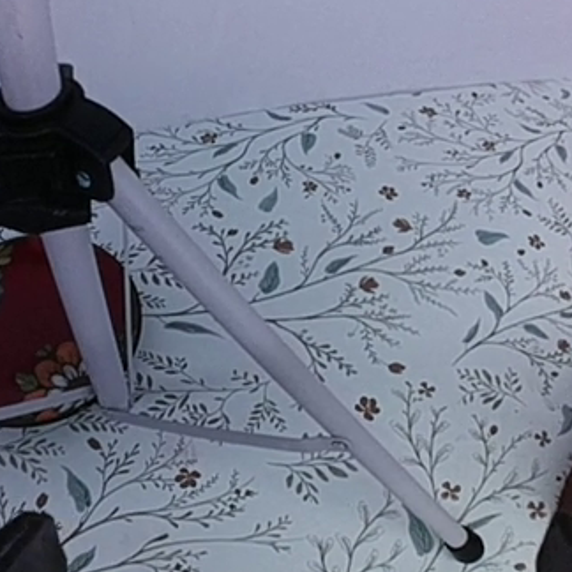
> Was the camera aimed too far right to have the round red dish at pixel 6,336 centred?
yes
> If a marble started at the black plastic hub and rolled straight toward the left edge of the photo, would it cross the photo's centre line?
no
